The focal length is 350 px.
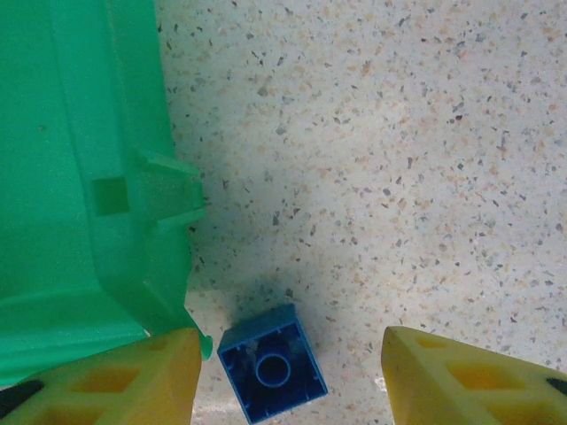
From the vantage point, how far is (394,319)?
149mm

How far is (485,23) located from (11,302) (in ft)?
0.733

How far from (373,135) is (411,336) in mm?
88

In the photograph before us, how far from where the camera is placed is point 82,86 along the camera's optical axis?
6.3cm

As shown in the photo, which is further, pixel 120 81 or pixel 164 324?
pixel 164 324

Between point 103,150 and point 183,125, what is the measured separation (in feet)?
0.264

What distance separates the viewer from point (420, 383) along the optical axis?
6.8 centimetres

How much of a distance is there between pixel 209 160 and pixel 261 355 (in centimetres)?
7.9

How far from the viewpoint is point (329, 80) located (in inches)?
5.58

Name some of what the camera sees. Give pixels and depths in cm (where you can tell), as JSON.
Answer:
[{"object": "blue brick", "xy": [272, 361], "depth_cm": 13.3}, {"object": "green bin", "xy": [80, 177]}]

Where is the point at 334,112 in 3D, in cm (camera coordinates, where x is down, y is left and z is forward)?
(-4.2, -2.0, 14.3)

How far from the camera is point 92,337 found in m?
0.112

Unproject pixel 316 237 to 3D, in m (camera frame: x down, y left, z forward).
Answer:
(0.009, -0.013, 0.146)

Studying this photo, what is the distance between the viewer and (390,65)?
0.466 ft

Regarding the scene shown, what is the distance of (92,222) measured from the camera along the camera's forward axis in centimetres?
6.6

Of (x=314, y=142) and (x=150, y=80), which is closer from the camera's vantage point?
(x=150, y=80)

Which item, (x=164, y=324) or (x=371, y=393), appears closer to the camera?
(x=164, y=324)

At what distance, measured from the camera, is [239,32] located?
0.139 metres
